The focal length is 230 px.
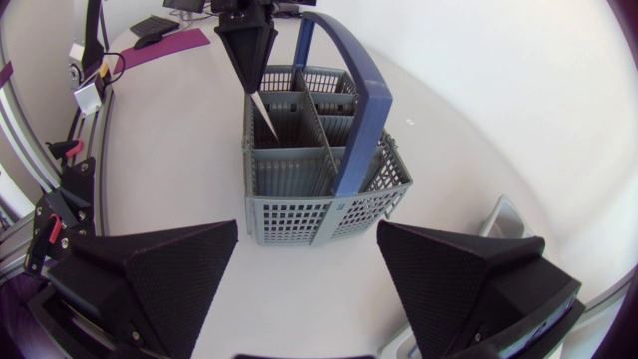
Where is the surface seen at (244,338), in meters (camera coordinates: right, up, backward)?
(-0.069, -0.181, -0.184)

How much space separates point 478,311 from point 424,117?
0.565 metres

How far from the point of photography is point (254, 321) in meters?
0.199

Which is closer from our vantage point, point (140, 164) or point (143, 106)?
point (140, 164)

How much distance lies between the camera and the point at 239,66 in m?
0.210

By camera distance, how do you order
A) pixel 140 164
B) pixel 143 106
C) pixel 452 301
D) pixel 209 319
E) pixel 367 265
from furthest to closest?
pixel 143 106
pixel 140 164
pixel 367 265
pixel 209 319
pixel 452 301

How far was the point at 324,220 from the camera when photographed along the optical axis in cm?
20.8

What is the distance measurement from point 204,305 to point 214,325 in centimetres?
17.7

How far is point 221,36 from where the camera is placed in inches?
7.43

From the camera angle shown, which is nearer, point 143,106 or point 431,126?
point 143,106

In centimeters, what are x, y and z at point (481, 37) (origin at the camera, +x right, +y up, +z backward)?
(50.0, 38.0, -43.2)

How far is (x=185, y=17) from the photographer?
0.860 m

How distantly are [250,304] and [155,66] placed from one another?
656 millimetres

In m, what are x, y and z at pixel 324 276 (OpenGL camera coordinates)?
(0.017, -0.128, -0.246)

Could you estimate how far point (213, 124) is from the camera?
0.378 meters

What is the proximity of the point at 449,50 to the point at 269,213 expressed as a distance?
2.360 ft

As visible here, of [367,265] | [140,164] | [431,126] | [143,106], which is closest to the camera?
[367,265]

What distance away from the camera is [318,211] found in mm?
199

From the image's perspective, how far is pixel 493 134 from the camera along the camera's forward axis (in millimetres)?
518

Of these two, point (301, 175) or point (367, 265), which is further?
point (367, 265)

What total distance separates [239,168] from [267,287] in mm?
176

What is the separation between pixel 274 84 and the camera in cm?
32.7

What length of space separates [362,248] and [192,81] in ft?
1.644
